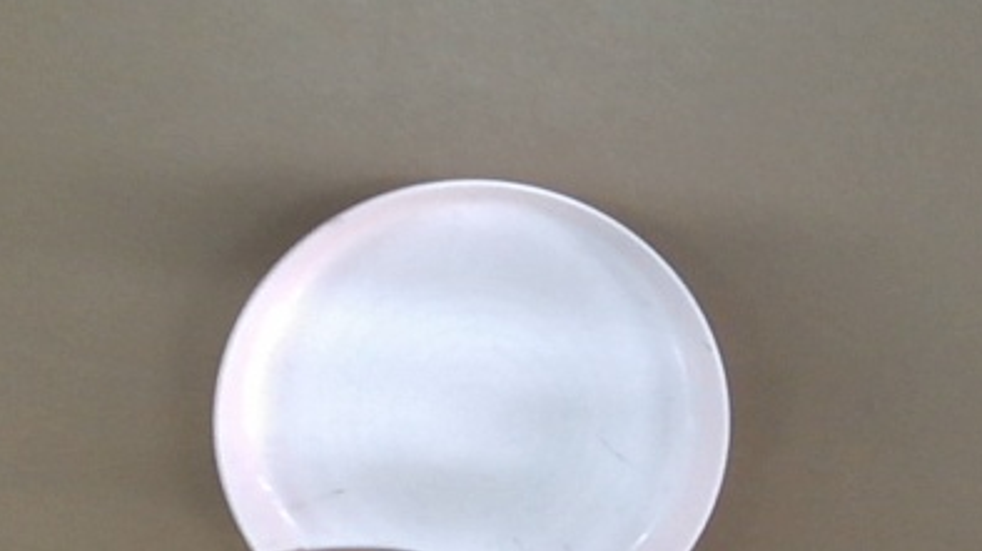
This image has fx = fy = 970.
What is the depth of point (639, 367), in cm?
35.1
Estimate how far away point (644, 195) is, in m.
0.339
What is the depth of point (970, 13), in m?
0.317
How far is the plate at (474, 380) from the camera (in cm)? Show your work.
Real size ≈ 18.4 cm
Edge pixels: (255, 291), (703, 526)
Size in pixels = √((703 − 255)² + (526 − 291)²) = 506 px
Distance from the camera = focal length × real size / size in pixels = 970 × 18.4 / 506 = 35.3 cm
